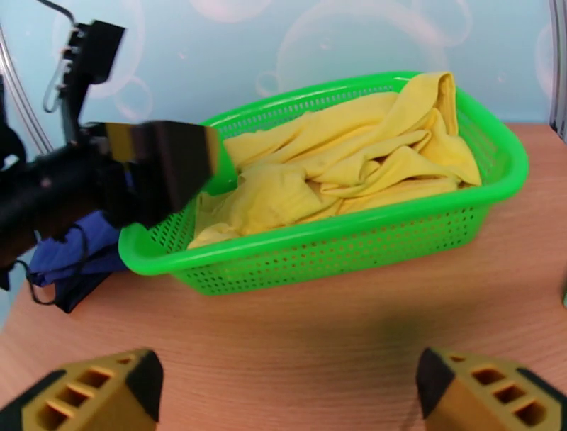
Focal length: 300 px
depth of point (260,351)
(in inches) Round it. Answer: Approximately 9 in.
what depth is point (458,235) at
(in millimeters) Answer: About 223 mm.
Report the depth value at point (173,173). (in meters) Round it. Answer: It's about 0.16 m away.
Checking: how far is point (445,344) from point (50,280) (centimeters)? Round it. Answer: Straight line: 58 cm.
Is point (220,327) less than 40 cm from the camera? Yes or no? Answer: Yes
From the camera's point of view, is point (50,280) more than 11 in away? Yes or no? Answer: Yes
